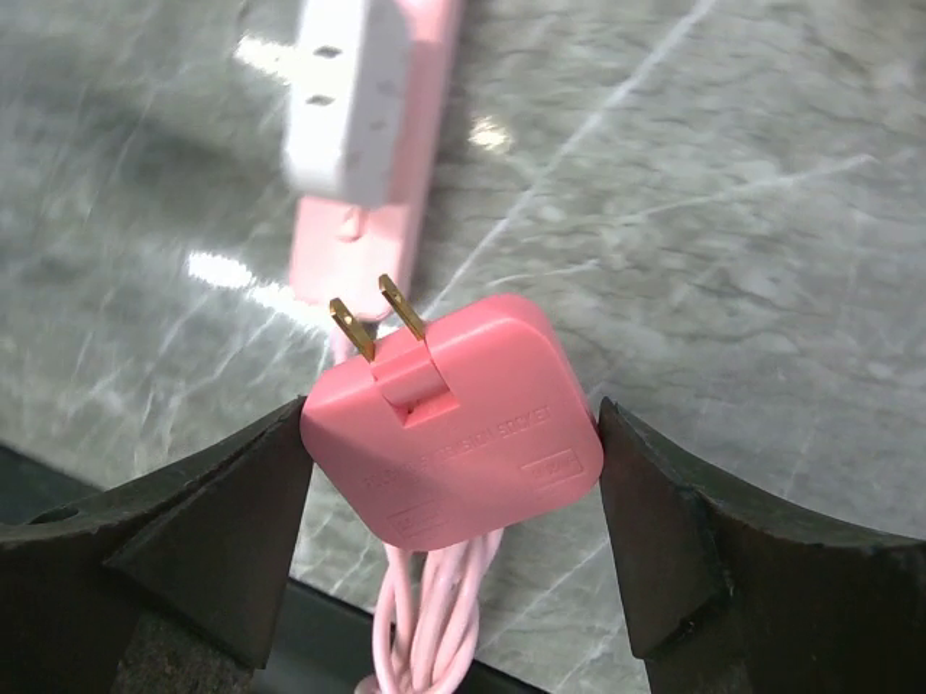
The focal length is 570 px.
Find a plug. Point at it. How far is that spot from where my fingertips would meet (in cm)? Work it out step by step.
Where the fingertips would meet: at (453, 415), depth: about 14.9 cm
Plug: at (455, 433), depth: about 13.1 cm
Forward = object depth - fingertip depth = 13.1 - 14.9 = -1.8 cm
Right of the fingertips: about 0.1 cm
Down from the fingertips: about 0.2 cm
Total distance = sqrt(forward^2 + right^2 + down^2) = sqrt((-1.8)^2 + 0.1^2 + 0.2^2) = 1.8 cm
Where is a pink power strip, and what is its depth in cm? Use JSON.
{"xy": [345, 245], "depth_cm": 21.9}
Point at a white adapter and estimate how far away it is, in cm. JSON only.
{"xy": [349, 87], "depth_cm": 15.2}
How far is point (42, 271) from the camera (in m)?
0.275
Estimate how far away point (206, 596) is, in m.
0.091
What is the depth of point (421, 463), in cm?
13.5
